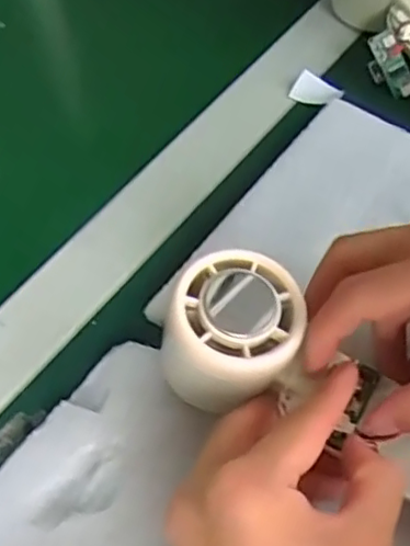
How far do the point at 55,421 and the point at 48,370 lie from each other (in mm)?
34

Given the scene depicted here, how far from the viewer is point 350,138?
384 millimetres

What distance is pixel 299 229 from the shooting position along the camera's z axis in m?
0.358

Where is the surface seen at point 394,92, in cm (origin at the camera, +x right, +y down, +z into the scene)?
(11.6, -11.1, 41.8)

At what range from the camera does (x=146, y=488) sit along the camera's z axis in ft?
0.958

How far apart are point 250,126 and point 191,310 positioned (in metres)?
0.169

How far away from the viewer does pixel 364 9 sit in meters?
0.434

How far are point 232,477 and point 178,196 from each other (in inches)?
7.99

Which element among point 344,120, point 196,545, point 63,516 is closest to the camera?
point 196,545

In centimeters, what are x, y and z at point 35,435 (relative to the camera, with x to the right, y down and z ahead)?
(-7.5, 7.2, 30.6)

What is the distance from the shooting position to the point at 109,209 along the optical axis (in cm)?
37.3

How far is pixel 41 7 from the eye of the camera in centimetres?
79.6

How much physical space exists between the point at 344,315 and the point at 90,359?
13.2cm

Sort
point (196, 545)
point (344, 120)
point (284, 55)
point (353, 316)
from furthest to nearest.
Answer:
point (284, 55), point (344, 120), point (353, 316), point (196, 545)

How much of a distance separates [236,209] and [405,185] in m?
0.093

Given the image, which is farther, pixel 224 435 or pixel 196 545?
pixel 224 435

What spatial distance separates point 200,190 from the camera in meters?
0.395

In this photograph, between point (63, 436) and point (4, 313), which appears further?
point (4, 313)

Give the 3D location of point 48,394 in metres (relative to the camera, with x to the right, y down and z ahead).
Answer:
(-0.074, 0.057, 0.327)

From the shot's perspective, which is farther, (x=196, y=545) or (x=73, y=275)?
(x=73, y=275)

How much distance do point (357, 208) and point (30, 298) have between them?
0.178 meters

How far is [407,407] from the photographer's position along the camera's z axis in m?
0.260

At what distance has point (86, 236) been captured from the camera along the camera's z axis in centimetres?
37.0
